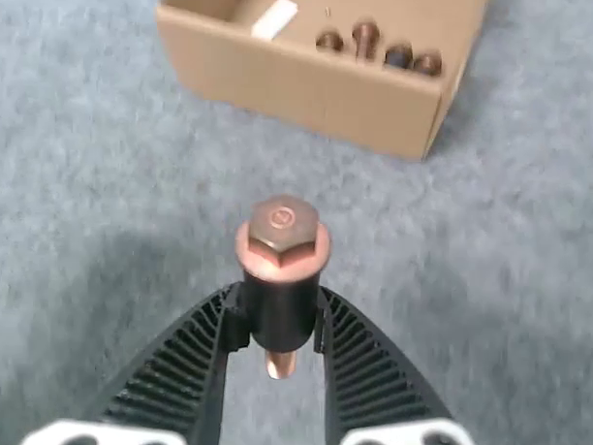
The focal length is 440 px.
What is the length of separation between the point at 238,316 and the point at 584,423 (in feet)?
0.675

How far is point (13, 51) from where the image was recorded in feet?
1.169

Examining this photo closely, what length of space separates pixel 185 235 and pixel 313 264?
7.61 inches

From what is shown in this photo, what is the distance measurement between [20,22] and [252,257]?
398 mm

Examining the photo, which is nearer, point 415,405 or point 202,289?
point 415,405

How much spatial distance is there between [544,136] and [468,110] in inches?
2.02

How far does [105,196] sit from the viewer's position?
29.2cm

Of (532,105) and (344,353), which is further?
(532,105)

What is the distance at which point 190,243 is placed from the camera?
0.275 meters

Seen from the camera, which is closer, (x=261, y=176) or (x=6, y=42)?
(x=261, y=176)

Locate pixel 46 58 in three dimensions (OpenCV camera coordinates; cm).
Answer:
(-20.0, -13.1, 35.0)

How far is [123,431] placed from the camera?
0.074m

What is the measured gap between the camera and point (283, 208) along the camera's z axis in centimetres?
9.8

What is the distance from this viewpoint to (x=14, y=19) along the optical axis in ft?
1.230

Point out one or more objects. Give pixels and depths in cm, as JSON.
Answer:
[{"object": "copper-toned bolt", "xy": [282, 235], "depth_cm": 9.5}]

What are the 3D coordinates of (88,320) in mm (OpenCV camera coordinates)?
(-121, 57, 257)

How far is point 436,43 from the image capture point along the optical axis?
1.095 ft

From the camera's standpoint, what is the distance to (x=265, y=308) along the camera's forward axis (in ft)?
0.368
